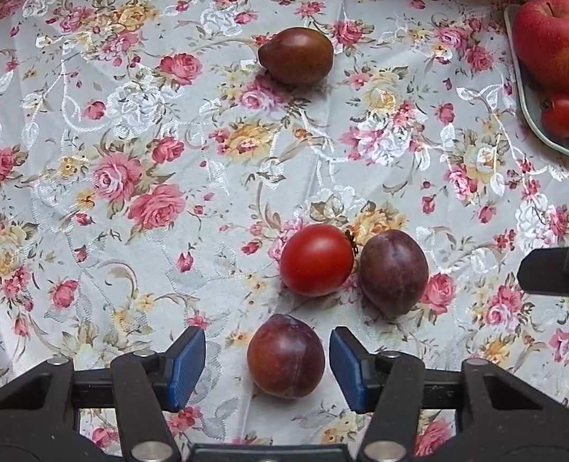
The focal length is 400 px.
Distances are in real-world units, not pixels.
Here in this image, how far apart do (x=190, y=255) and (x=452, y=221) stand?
0.14m

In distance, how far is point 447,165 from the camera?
0.714 ft

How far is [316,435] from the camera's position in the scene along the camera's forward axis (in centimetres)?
17.6

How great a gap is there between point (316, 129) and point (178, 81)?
3.25 inches

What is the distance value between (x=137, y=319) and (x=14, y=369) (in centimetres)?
7.6

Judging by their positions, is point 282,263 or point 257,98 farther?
point 257,98

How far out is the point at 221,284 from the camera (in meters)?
0.19

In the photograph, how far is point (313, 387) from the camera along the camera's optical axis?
0.16 meters

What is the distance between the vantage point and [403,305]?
17.5cm

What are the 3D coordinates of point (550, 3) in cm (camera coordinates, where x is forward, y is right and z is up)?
(19.9, 19.1, 16.3)

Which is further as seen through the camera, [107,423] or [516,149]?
[516,149]

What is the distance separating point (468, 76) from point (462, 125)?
44mm

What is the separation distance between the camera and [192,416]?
0.561 feet

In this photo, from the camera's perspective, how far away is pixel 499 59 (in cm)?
24.4

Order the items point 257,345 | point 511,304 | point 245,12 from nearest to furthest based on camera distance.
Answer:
1. point 257,345
2. point 511,304
3. point 245,12

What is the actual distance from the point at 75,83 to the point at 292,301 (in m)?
0.18

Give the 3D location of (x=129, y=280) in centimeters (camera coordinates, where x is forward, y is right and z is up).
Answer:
(18.2, -7.5, -2.4)

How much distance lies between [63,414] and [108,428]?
123 millimetres

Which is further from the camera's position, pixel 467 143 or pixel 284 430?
pixel 467 143

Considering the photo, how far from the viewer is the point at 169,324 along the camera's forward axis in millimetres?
180

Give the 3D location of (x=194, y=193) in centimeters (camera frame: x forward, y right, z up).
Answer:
(19.5, -4.5, 1.9)

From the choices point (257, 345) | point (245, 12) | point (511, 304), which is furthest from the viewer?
point (245, 12)

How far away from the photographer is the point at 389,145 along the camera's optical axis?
0.21 m
